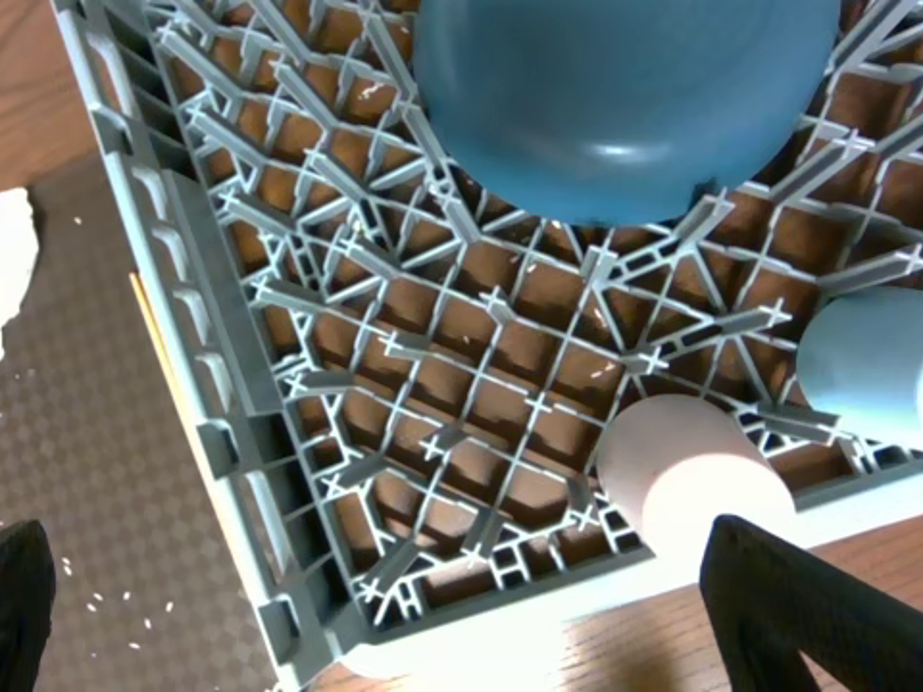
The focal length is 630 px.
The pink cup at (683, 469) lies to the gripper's right.
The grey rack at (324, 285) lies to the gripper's left.
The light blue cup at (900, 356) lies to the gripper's right.
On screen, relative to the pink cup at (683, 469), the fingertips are lower.
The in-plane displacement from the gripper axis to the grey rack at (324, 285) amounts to 40 mm to the left and 59 mm down.
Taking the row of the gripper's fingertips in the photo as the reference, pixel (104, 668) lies below it.
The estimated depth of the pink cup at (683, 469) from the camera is 252 mm.
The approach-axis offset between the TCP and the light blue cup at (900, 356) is 148 mm.
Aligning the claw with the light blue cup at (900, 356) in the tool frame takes 202 mm to the right and 34 mm down.
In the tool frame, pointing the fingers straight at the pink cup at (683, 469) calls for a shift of 120 mm to the right and 80 mm down.
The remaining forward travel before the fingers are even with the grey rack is 301 mm.
